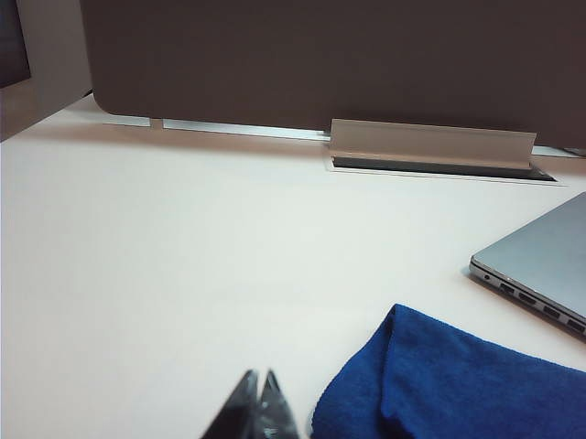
Q: How far forward of the tool tip is the blue rag near (458,384), along the tool axis? A rough figure will do.
A: 13cm.
Q: What's the horizontal offset of the blue rag near (458,384) from the tool tip in this view? A rough figure will do.
A: Right 12cm.
